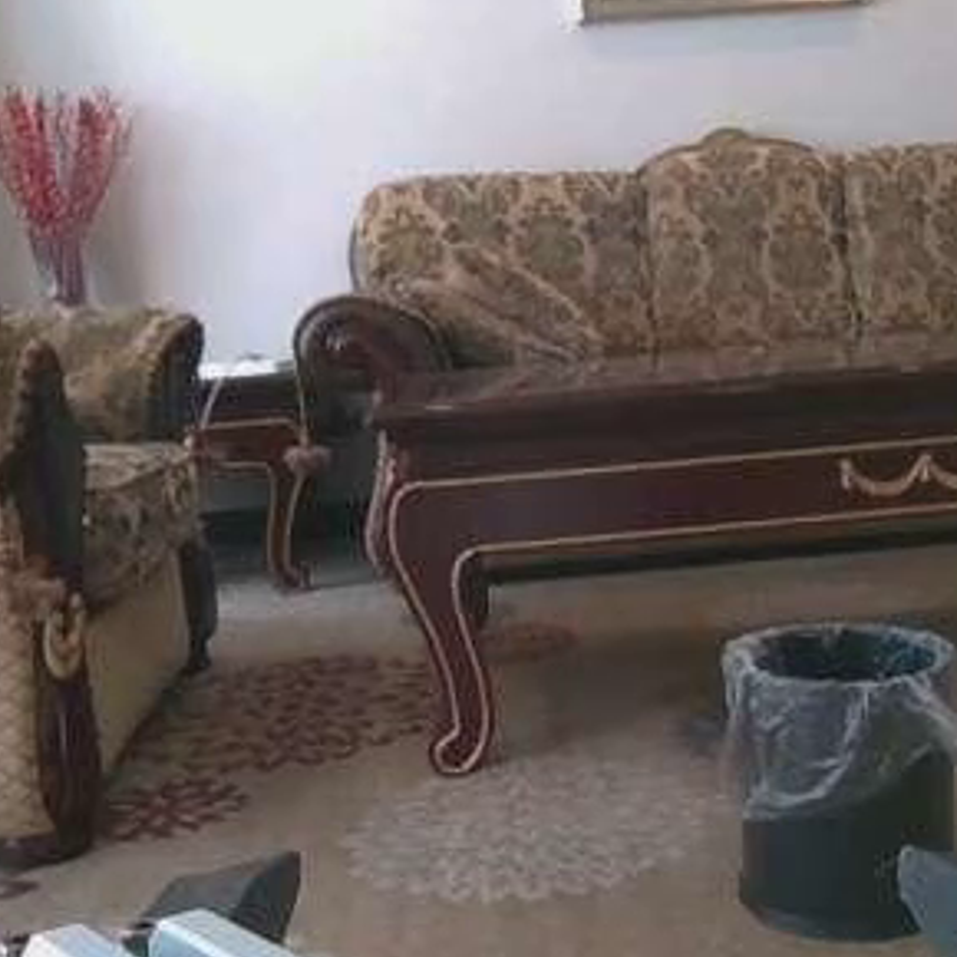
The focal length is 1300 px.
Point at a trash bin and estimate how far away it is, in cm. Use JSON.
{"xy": [849, 740], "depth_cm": 120.2}
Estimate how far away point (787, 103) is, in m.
3.597
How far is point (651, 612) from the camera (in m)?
2.575
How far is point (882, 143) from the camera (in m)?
3.628
